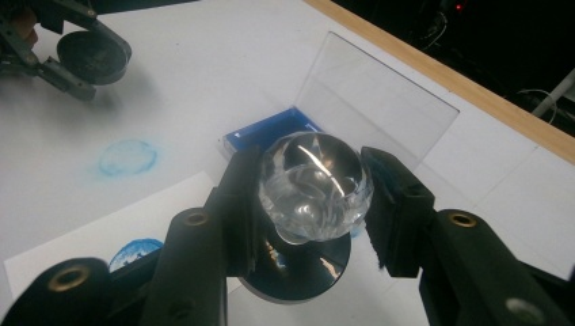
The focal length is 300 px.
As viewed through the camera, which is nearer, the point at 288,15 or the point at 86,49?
the point at 86,49

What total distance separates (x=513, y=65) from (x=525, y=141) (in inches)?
59.30

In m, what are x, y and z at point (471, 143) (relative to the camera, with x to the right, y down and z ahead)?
(0.209, -0.023, 0.330)

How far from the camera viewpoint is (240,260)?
0.262 ft

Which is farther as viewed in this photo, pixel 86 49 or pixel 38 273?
pixel 86 49

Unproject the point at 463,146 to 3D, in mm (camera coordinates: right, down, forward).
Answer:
(197, -20, 325)

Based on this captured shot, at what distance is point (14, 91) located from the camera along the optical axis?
306 mm

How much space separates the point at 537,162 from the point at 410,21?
52.49 inches

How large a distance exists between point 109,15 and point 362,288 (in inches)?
19.55

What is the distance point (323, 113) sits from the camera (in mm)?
297

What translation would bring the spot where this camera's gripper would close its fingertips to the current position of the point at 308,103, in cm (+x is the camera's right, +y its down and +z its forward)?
(1.4, -7.1, 19.4)

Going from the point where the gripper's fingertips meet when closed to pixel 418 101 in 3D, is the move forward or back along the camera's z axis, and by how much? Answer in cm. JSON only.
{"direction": "forward", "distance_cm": 12.0}

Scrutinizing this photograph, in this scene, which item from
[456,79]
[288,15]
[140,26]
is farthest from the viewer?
[288,15]

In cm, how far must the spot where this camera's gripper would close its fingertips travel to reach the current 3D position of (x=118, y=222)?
18.0

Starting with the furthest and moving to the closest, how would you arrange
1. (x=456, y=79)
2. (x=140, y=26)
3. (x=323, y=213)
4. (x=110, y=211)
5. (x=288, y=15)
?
(x=288, y=15), (x=456, y=79), (x=140, y=26), (x=110, y=211), (x=323, y=213)

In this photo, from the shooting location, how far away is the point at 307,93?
0.303 metres

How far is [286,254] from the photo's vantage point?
10.0 centimetres

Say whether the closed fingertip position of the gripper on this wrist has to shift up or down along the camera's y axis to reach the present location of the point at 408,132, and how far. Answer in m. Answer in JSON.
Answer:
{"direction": "up", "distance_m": 0.034}

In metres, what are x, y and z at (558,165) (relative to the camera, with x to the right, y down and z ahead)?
(0.297, 0.001, 0.320)

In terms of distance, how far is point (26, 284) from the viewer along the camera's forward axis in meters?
0.189

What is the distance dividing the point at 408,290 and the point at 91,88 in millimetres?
304

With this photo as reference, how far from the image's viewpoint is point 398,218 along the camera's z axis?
3.02 inches

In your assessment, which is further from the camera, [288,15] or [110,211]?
[288,15]

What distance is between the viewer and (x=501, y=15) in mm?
1499

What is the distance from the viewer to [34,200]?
0.749ft

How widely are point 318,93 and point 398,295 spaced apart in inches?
7.55

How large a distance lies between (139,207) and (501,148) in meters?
0.375
